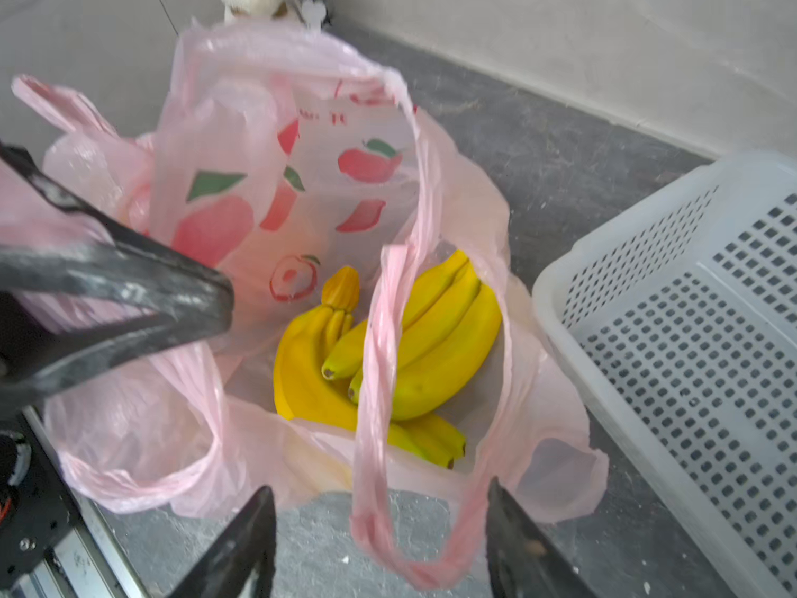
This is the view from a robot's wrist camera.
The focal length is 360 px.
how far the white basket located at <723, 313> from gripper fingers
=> 41.4 centimeters from the fingertips.
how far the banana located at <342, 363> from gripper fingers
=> 18.6 centimeters from the fingertips.
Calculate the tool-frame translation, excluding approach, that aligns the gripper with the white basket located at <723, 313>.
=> Move the gripper 32.6 centimeters right and 7.7 centimeters down.
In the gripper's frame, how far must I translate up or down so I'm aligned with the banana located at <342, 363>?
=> The up/down offset of the banana located at <342, 363> from the tool axis, in gripper coordinates, is 7.8 centimeters down.
